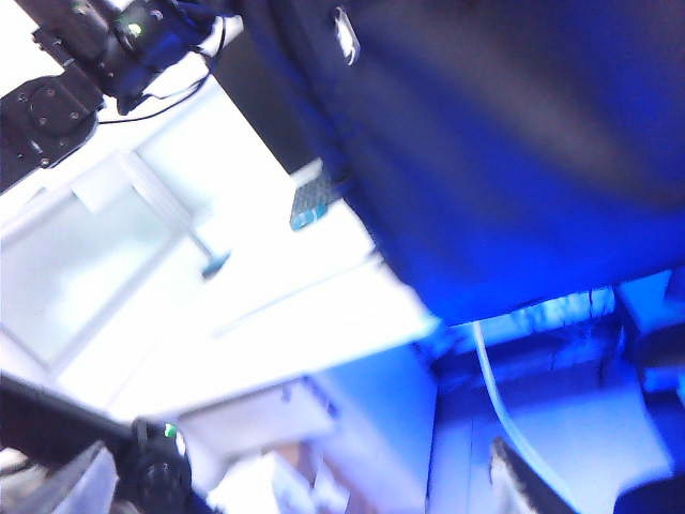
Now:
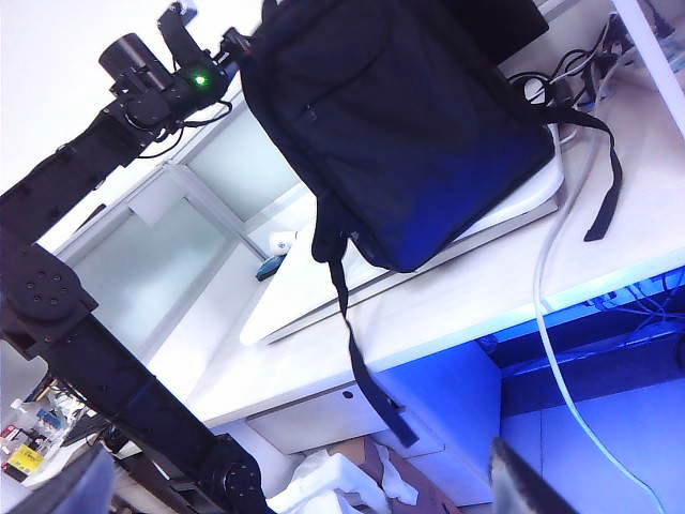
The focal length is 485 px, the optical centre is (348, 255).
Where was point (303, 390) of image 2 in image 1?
[243, 386]
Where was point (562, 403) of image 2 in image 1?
[492, 410]
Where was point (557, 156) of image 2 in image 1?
hidden
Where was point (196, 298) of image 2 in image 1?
[136, 291]
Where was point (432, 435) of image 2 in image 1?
[367, 441]
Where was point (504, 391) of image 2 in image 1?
[438, 402]
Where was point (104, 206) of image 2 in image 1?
[45, 189]
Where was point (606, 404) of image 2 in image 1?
[532, 417]
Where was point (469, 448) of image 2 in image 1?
[401, 454]
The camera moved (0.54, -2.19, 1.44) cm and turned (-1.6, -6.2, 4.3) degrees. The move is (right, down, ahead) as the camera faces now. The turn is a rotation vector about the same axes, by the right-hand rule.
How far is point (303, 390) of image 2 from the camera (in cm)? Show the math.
Same point in image 1: (243, 386)
Lens distortion: small
Corrected for the turn = (243, 386) rotated by (1.6, 6.2, -4.3) degrees = (307, 375)
Shift in y = 375 - 390 = -15 px
Pixels from centre = 375 - 255 = 120 px
Depth = (focal length * move down - pixels from centre * move ahead) / shift = (485 * (-2.19) - 120 * 1.44) / (-15) = (-1062.15 - 172.8) / (-15) = -1234.95 / (-15) = 82.3 cm
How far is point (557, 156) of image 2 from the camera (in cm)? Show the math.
Same point in image 1: hidden, so can't triangulate
Estimated depth ≈ 70.0 cm
